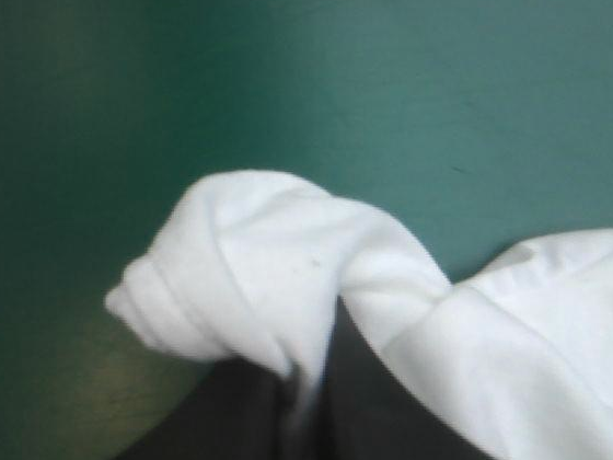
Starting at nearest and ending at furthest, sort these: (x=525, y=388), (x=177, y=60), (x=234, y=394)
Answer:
(x=234, y=394), (x=525, y=388), (x=177, y=60)

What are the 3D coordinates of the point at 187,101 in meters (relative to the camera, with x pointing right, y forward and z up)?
(-0.043, 0.192, 0.046)

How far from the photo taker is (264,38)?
0.629 feet

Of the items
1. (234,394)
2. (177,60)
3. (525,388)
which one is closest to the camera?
(234,394)

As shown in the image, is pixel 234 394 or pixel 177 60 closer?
pixel 234 394

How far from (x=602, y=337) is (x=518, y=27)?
104 millimetres

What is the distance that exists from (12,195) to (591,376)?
7.77 inches

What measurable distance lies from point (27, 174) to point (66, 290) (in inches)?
1.76

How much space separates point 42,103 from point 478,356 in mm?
171

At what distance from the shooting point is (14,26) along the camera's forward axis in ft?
0.656

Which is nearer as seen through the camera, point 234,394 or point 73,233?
point 234,394

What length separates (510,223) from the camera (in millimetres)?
179

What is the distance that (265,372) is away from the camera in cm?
8.6

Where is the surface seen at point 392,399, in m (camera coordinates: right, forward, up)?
(0.012, 0.079, -0.024)

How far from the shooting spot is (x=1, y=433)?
18.6cm

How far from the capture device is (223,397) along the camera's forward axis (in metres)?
0.079

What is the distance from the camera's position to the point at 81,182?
19.2 centimetres

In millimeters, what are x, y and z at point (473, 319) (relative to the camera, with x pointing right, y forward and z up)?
(47, 156, -25)

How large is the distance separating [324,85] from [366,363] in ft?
0.403

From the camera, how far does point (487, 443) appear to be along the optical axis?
0.153 metres

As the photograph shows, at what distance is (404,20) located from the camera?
188mm

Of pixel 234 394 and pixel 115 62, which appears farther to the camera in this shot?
pixel 115 62
